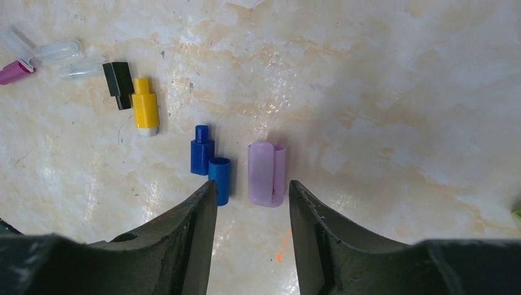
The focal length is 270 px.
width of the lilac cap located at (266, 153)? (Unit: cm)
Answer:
approx. 2.3 cm
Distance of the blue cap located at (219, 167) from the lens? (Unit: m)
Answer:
approx. 0.175 m
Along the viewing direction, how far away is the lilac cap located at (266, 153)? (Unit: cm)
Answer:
approx. 15.9 cm
